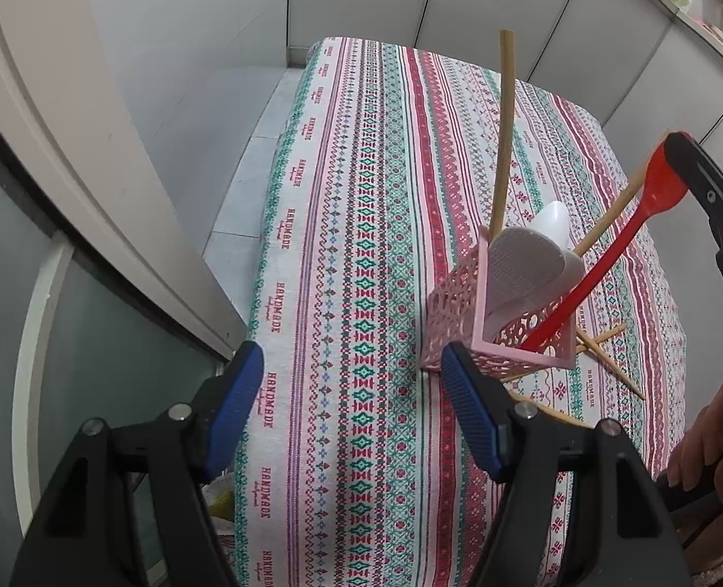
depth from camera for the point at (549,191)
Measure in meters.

Roughly 0.385 meters.

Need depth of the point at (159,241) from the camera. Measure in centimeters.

Maybe 25.9 centimeters.

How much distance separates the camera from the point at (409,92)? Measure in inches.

About 16.5 inches.

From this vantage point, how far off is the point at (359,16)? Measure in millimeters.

Roughly 719 millimeters from the viewpoint.

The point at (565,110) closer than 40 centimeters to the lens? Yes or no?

No.

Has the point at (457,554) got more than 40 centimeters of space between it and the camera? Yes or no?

No.

